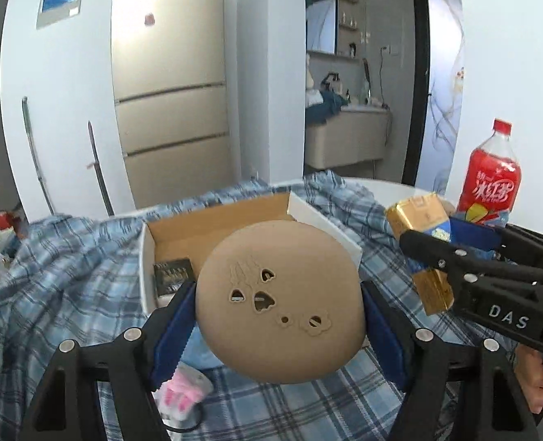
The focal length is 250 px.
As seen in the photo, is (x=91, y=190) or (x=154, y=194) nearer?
(x=154, y=194)

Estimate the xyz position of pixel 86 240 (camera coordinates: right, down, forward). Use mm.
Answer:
(-335, 38, 364)

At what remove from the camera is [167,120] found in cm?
98.8

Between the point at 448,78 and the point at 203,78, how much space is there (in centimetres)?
169.9

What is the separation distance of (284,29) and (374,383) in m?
1.48

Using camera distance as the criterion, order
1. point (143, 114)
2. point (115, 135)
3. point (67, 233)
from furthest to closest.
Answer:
1. point (115, 135)
2. point (143, 114)
3. point (67, 233)

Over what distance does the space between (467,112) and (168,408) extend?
72.5 centimetres

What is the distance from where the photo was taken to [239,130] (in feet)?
5.54

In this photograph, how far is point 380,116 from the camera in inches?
63.97

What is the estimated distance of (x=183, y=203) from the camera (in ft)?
1.50

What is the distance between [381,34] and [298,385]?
7.927ft

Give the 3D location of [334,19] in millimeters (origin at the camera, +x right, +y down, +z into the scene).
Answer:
(501, -1647, 1522)

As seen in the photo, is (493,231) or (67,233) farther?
(67,233)

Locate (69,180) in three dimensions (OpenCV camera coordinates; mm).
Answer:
(-1313, -252, 1231)

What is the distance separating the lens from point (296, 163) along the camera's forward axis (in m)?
1.52

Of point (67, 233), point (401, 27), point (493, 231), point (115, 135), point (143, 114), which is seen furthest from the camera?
point (401, 27)

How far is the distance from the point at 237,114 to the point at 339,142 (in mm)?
727

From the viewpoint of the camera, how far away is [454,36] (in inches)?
42.29

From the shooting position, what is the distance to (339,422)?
145 millimetres

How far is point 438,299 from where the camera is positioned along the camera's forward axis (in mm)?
137

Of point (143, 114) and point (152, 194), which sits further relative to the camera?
point (152, 194)

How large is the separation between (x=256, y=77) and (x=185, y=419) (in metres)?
1.52

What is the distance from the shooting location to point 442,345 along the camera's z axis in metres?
0.06
